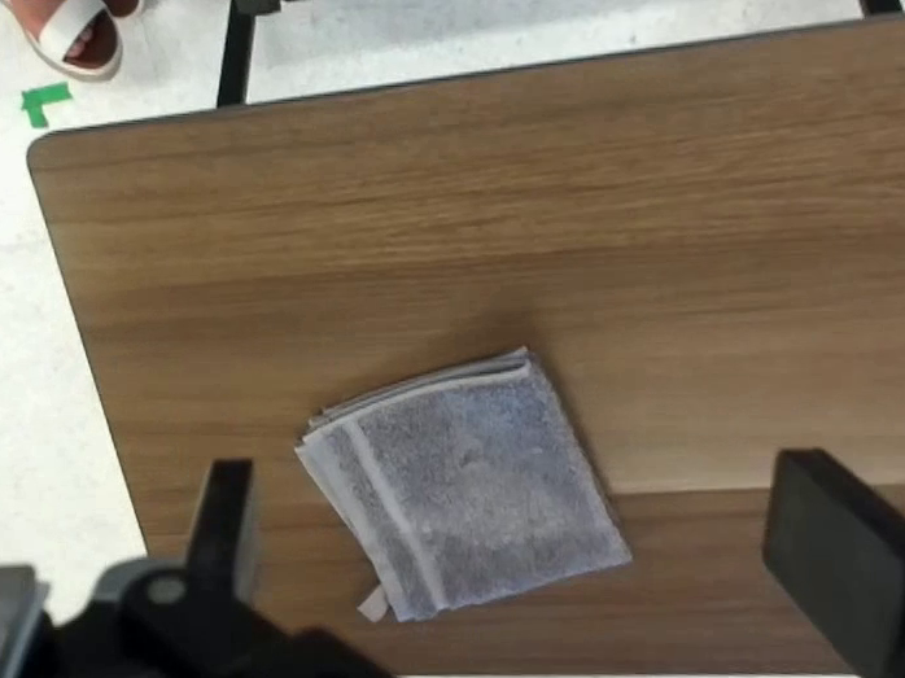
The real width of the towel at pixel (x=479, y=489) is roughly 16.4 cm.
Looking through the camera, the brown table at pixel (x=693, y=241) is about 54.7 cm away.
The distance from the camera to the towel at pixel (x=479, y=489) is 61.0 cm.
